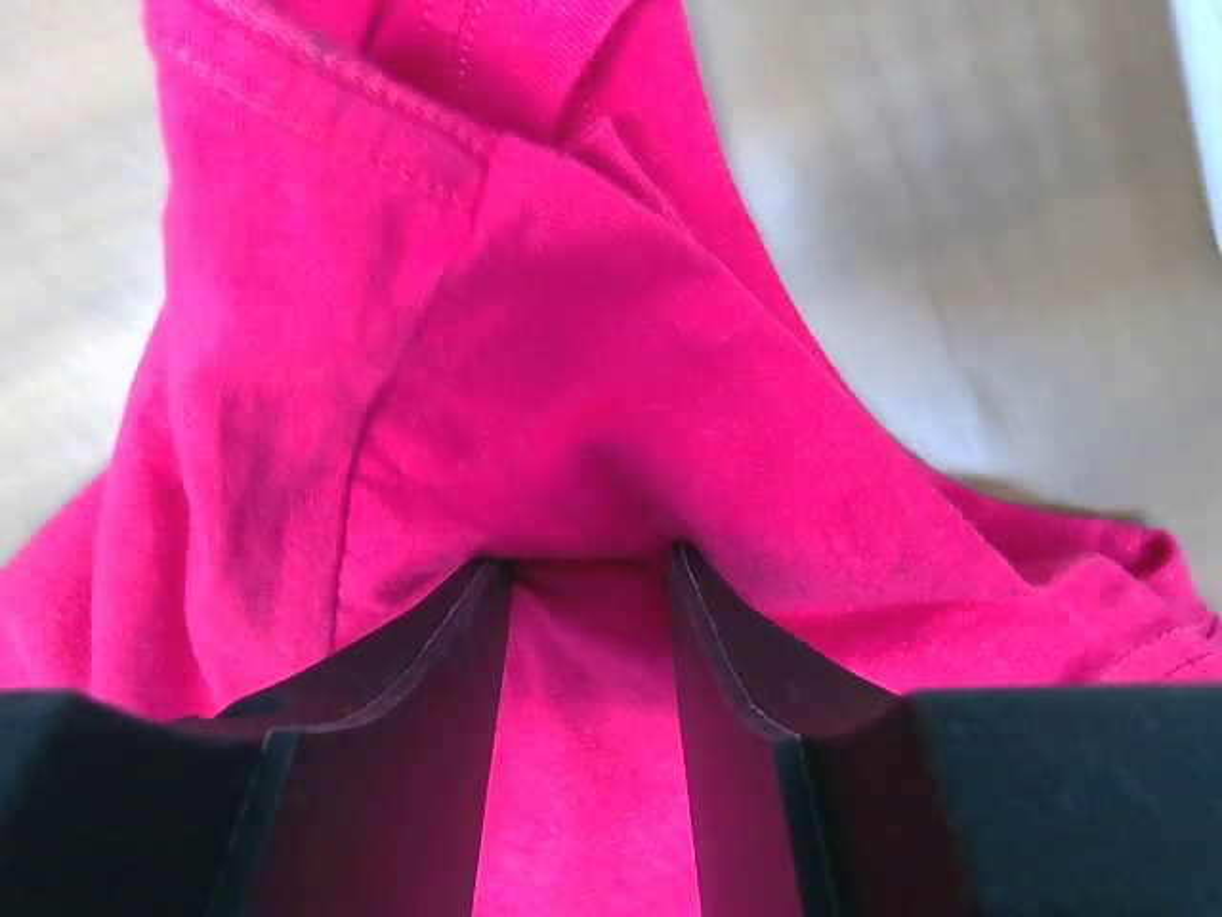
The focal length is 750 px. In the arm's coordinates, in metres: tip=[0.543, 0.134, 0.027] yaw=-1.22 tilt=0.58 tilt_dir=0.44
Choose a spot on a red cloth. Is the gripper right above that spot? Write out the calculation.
Red cloth: at (478, 316)
Where the gripper would land: (585, 561)
Gap right in the image ≈ -0.018 m
Gap up in the image ≈ 0.048 m
Image right, in the arm's axes = (cos(yaw), sin(yaw)) = (cos(-1.22), sin(-1.22)) = (0.344, -0.939)
Image up, in the arm's axes = (-sin(yaw), cos(yaw)) = (0.939, 0.344)
Move = gap right * image right + gap up * image up = -0.018 * (0.344, -0.939) + 0.048 * (0.939, 0.344) = (0.039, 0.033) m
New position = tip + move = (0.543, 0.134) + (0.039, 0.033) = (0.582, 0.167) m
Length of the move = sqrt(0.039^2 + 0.033^2) = 0.051 m
Lined up (within 0.02 m)? 0.051 >= 0.02, so no
